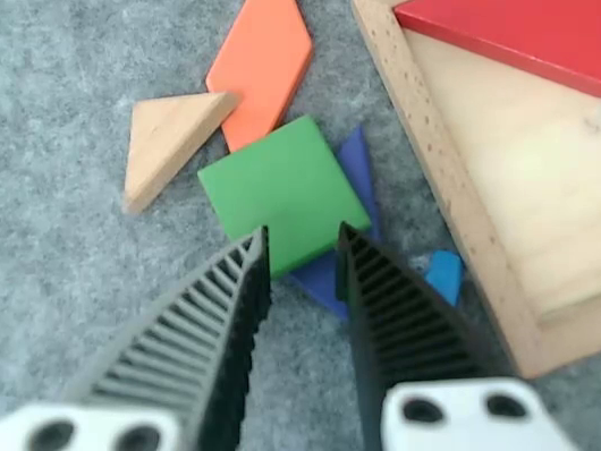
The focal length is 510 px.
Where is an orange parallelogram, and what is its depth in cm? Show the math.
Position in the image: (261, 54)
Edge pixels: (226, 38), (302, 78)
Size in the image = √((302 − 226)² + (78 − 38)²) = 86 px
Actual size ≈ 2.7 cm
Depth = focal length × actual size / size in the image = 510 × 2.7 / 86 = 16.0 cm
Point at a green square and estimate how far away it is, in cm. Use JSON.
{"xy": [282, 190], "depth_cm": 13.7}
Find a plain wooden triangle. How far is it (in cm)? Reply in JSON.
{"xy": [166, 139], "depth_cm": 15.3}
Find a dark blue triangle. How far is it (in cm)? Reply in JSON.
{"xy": [357, 169], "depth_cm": 14.7}
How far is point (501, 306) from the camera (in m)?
0.14
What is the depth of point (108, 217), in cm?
15.7
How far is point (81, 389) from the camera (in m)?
0.08
